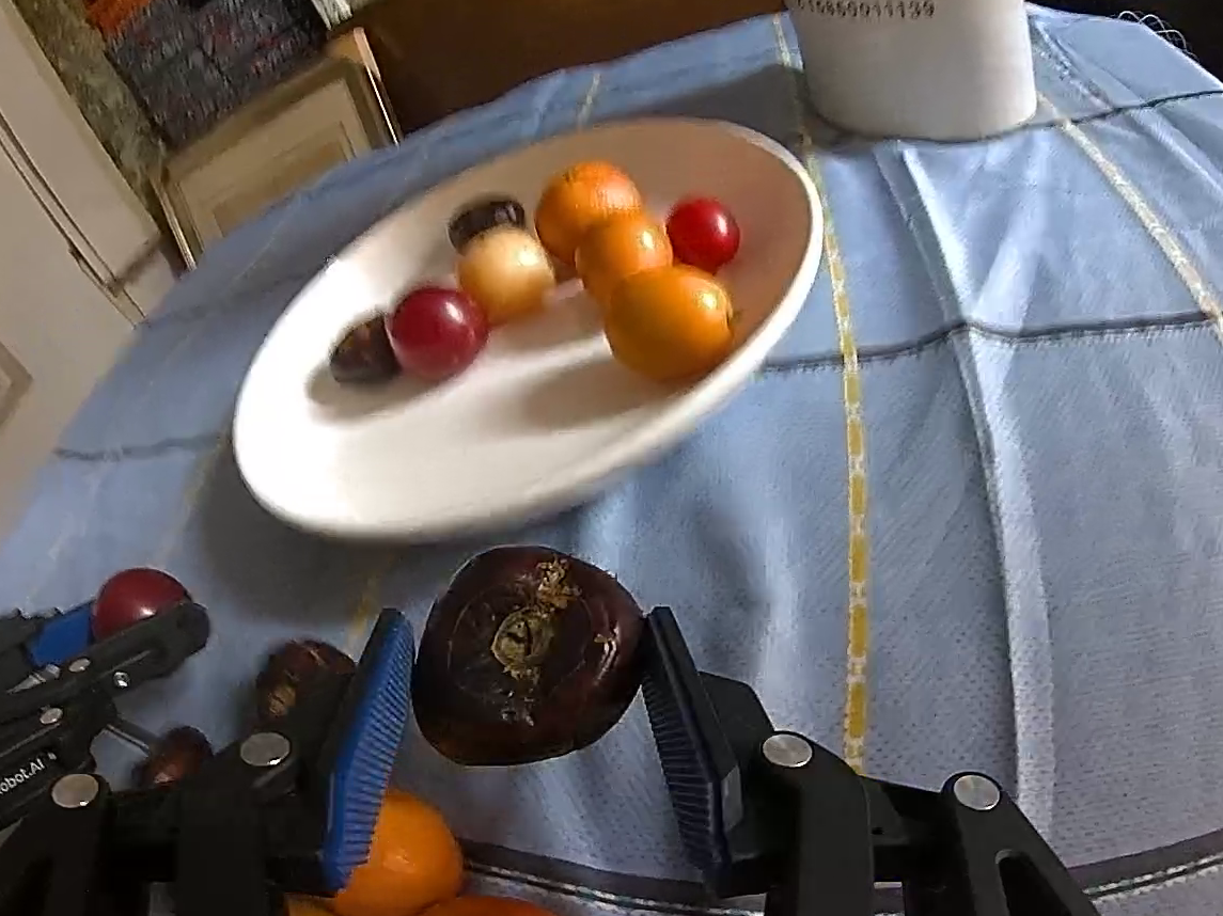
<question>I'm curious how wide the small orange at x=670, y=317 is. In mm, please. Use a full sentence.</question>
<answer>The estimated width of the small orange at x=670, y=317 is 40 millimetres.</answer>
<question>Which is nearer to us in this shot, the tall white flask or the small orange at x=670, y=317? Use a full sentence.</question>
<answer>Between the tall white flask and the small orange at x=670, y=317, the lens is nearest to the small orange.</answer>
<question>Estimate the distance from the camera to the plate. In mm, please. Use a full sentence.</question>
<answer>The distance from the camera to the plate is 231 millimetres.</answer>
